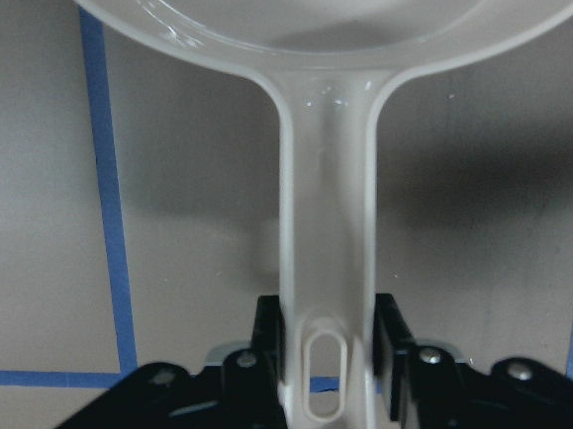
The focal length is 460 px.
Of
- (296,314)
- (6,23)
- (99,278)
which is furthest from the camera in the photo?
(99,278)

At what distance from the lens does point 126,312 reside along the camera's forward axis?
242 mm

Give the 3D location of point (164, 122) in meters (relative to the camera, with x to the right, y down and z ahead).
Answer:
(-0.056, -0.043, 0.213)

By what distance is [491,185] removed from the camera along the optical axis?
0.710 ft

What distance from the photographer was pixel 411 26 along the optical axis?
0.20 m

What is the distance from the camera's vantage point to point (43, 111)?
8.42 inches

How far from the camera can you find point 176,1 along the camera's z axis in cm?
19.2

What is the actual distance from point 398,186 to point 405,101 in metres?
0.04

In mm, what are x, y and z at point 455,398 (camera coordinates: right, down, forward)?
(32, 35, 87)

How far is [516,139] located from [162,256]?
177 mm

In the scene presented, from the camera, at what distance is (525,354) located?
24.1cm

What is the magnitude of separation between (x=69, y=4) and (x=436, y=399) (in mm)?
210

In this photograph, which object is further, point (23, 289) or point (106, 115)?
point (23, 289)

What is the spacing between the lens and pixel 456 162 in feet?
0.70

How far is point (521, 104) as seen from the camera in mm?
206

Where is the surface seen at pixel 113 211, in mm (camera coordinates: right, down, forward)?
(-84, -2, 226)

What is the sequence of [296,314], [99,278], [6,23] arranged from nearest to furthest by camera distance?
[296,314] < [6,23] < [99,278]

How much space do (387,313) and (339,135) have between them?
0.06 metres

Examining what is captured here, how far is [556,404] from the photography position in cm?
9.1

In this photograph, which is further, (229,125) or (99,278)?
(99,278)

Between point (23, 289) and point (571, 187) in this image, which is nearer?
point (571, 187)

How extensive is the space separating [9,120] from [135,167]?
61 millimetres

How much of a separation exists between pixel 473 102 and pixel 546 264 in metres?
0.09
